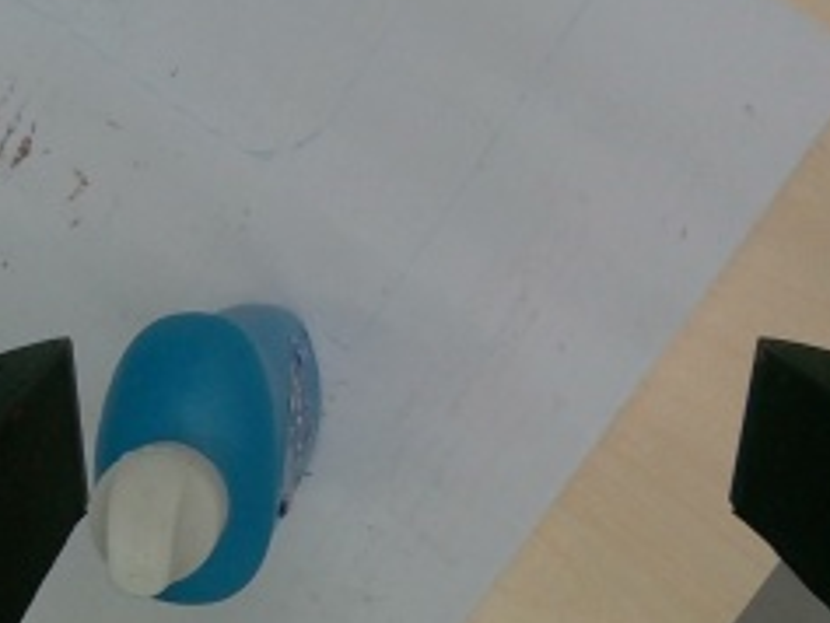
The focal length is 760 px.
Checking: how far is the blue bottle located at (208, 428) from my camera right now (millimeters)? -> It's about 199 millimeters away.
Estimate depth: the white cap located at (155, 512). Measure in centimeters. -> About 18.0 centimeters from the camera.
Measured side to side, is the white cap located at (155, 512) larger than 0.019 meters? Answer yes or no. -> Yes
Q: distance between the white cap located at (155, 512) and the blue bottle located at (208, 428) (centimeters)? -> approx 2.8 centimeters
